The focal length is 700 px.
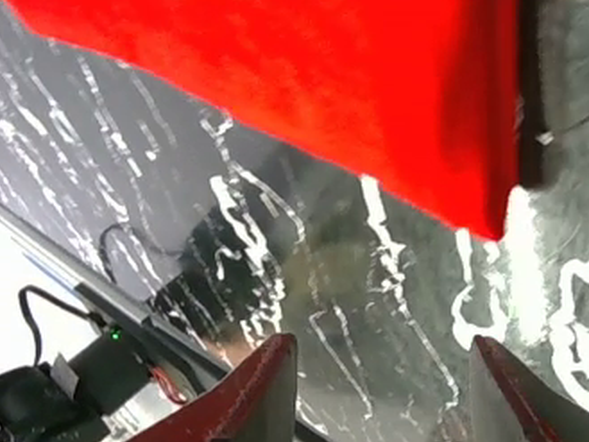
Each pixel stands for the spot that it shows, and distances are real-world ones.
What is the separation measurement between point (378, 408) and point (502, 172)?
204mm

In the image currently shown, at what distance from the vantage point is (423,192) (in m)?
0.17

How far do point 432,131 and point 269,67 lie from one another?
0.185 feet

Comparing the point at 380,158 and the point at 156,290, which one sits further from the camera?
the point at 156,290

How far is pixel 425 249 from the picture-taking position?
0.22 m

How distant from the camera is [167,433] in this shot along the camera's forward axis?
9.4cm

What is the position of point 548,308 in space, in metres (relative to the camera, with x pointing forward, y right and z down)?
(0.187, 0.071, 0.024)

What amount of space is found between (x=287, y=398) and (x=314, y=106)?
0.08 metres

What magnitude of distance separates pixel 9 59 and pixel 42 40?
75 mm

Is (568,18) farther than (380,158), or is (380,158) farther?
(380,158)

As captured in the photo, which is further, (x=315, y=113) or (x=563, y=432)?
(x=315, y=113)

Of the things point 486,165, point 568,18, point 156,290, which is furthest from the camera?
point 156,290

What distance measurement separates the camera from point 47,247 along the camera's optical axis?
747 millimetres

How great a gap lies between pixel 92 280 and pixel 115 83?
1.234 ft

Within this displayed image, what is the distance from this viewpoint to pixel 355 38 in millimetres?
157

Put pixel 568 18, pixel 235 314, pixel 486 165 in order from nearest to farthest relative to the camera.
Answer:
1. pixel 568 18
2. pixel 486 165
3. pixel 235 314

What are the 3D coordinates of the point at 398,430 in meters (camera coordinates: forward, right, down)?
(0.334, 0.051, 0.102)

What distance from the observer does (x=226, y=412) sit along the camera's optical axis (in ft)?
0.33

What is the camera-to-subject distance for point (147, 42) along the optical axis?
9.45 inches

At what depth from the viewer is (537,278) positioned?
18.3 cm

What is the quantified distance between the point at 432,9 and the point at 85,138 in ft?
1.03

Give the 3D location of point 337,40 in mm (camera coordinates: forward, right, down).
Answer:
(164, 10, -41)

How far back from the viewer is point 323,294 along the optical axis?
0.984 ft
